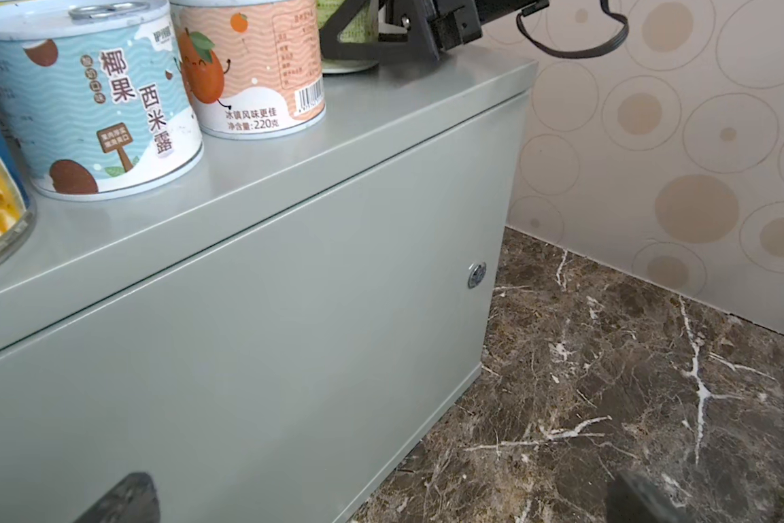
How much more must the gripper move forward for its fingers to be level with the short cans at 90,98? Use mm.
114
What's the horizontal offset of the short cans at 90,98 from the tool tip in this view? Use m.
0.107 to the left
